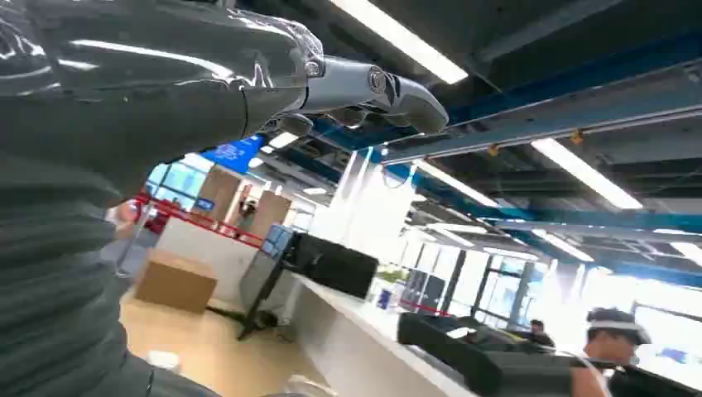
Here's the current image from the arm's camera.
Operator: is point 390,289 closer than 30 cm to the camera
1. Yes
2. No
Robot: 2
